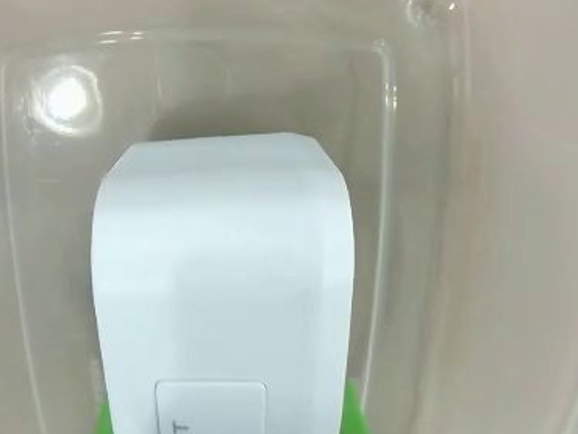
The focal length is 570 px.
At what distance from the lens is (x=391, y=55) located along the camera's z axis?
0.161 meters

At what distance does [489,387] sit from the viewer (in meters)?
0.191

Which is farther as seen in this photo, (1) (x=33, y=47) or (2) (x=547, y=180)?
(2) (x=547, y=180)

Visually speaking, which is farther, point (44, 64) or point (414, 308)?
point (414, 308)

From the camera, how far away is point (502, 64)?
15.7 centimetres

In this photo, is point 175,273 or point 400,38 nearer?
point 175,273

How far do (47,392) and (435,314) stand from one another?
0.139 metres

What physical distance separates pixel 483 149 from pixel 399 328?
0.066 m

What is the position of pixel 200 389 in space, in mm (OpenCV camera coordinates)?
(-15, 31, 98)

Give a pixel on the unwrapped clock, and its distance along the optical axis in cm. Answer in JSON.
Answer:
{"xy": [222, 334], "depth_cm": 9.6}

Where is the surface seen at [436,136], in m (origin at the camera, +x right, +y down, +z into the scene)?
(0.045, -0.025, 0.170)

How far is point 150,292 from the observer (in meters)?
0.093

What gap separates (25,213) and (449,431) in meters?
0.169

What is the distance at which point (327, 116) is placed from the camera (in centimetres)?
16.4

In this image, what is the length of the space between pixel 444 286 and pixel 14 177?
0.142 metres

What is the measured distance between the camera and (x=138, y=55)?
152 mm

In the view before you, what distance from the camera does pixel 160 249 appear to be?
0.091 m

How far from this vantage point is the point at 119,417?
9.8 cm
